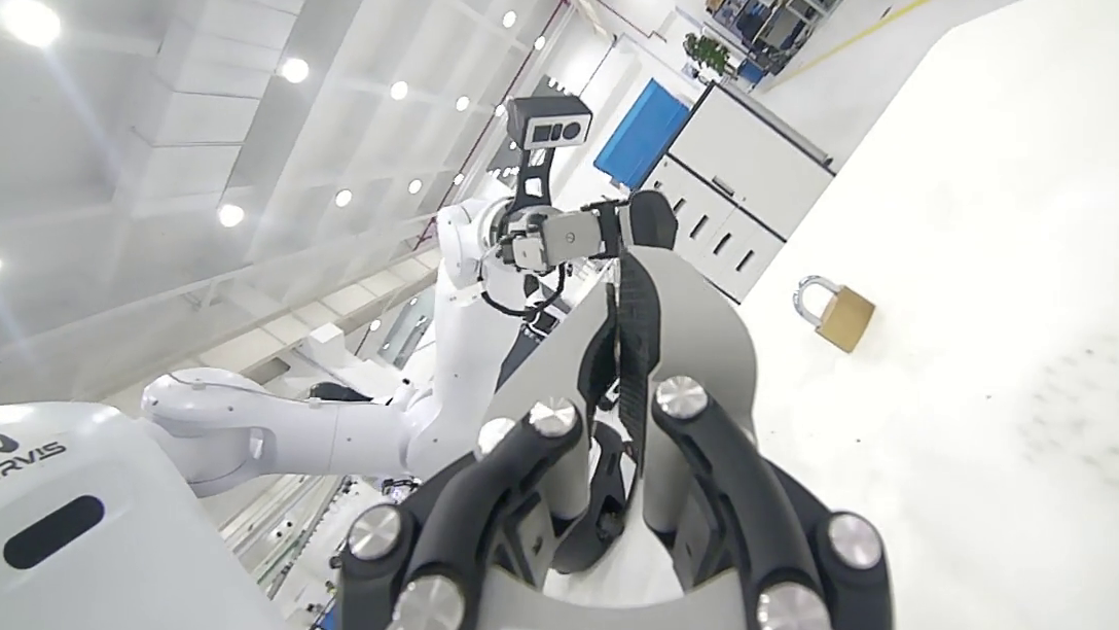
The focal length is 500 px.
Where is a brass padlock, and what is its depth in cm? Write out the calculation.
Pixel: (846, 316)
Opposite edges: (817, 331), (846, 286)
Size in the image = sqrt((846 - 817)^2 + (331 - 286)^2) = 54 px
Physical size: about 4.2 cm
Distance from the camera = focal length * physical size / size in the image = 500 * 4.2 / 54 = 38.9 cm
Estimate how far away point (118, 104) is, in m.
2.565
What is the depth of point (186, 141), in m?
2.997
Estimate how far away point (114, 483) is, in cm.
35.6
